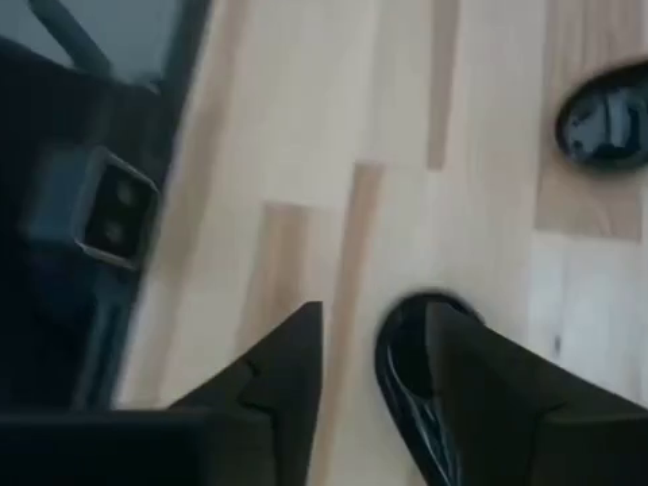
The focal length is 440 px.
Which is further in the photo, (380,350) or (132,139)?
(132,139)

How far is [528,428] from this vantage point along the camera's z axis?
2.39 inches

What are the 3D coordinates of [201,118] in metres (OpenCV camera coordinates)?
(-0.068, -0.070, 0.249)

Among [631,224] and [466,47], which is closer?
[631,224]

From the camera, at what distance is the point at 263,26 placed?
25.8 centimetres

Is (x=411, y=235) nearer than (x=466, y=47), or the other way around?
(x=411, y=235)

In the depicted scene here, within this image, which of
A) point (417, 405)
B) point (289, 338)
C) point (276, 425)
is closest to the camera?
point (276, 425)

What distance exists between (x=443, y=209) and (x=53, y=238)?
17.2 cm

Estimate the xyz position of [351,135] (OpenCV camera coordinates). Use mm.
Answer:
(15, -56, 231)

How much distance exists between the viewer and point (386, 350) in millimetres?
188

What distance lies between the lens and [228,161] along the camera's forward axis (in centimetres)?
23.9

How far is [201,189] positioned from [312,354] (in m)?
0.173

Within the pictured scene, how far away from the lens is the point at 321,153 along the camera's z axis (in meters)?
0.231

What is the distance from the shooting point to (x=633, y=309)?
0.188 m

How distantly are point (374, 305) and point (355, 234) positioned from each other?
0.036 m

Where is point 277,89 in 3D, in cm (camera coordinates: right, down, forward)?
(-2.6, -8.5, 24.5)

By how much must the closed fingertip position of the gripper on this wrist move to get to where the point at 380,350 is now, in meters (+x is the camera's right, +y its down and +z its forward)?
(0.011, 0.027, 0.081)

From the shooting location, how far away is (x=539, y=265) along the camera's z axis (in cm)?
19.9

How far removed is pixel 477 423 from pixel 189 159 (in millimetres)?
209

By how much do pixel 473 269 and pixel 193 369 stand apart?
0.464ft

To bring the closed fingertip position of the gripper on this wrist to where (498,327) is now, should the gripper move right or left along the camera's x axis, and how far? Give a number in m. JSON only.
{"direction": "right", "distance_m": 0.065}

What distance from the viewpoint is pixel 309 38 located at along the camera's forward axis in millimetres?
251

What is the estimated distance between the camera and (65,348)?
231 millimetres

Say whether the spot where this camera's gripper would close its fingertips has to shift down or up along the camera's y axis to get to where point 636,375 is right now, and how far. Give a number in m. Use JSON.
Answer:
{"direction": "down", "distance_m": 0.037}

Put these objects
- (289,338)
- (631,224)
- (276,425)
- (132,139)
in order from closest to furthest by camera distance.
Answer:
(276,425) → (289,338) → (631,224) → (132,139)

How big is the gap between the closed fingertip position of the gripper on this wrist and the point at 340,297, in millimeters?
102

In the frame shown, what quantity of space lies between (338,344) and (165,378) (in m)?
0.086
